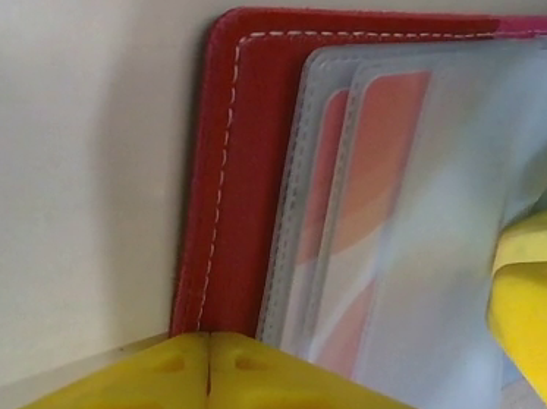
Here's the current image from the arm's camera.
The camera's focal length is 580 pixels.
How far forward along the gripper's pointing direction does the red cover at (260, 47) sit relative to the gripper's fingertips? ~0.2 inches.
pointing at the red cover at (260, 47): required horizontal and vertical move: Right 0.2 inches and up 2.0 inches.
